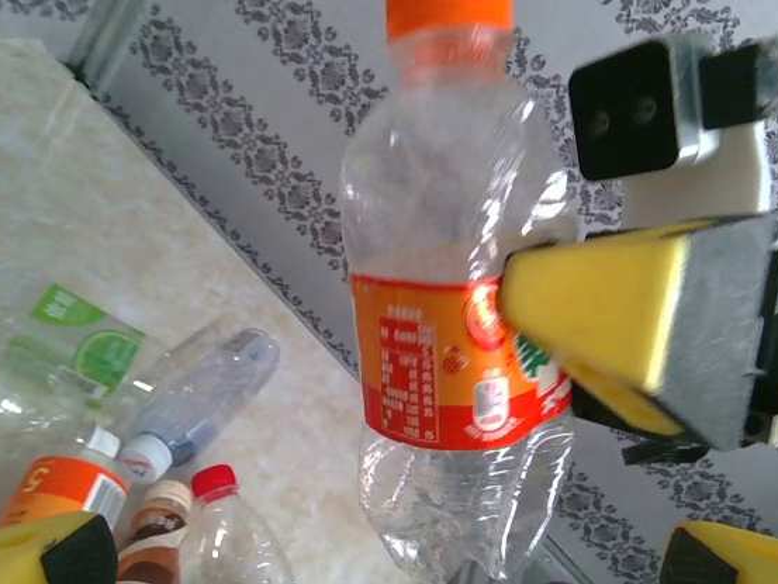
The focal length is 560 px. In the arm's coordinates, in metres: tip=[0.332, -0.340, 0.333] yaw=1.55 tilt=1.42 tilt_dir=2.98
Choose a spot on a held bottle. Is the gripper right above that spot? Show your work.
Held bottle: pixel (448, 282)
Spot straight below the gripper: below the picture
Offset right in the picture ≈ -0.003 m
Offset up in the picture ≈ 0.053 m
Picture right, in the arm's axes = (cos(yaw), sin(yaw)) = (cos(1.55), sin(1.55)) = (0.021, 1.000)
Picture up, in the arm's axes = (-sin(yaw), cos(yaw)) = (-1.000, 0.021)
Move = offset right * picture right + offset up * picture up = -0.003 * (0.021, 1.000) + 0.053 * (-1.000, 0.021) = (-0.053, -0.002) m
Target = tip + move = (0.332, -0.340) + (-0.053, -0.002) = (0.279, -0.342) m
Length of the move = sqrt((-0.053)^2 + (-0.002)^2) = 0.053 m
Lined up (within 0.02 m)? 0.053 >= 0.02, so no
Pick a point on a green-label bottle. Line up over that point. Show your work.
Green-label bottle: pixel (71, 338)
Spot straight below the gripper: below the picture
Offset right in the picture ≈ -0.064 m
Offset up in the picture ≈ 0.242 m
Picture right, in the arm's axes = (cos(yaw), sin(yaw)) = (cos(1.55), sin(1.55)) = (0.021, 1.000)
Picture up, in the arm's axes = (-sin(yaw), cos(yaw)) = (-1.000, 0.021)
Move = offset right * picture right + offset up * picture up = -0.064 * (0.021, 1.000) + 0.242 * (-1.000, 0.021) = (-0.243, -0.059) m
Target = tip + move = (0.332, -0.340) + (-0.243, -0.059) = (0.089, -0.399) m
Length of the move = sqrt((-0.243)^2 + (-0.059)^2) = 0.250 m
Lined up before the move (within 0.02 m)? 0.250 >= 0.02, so no
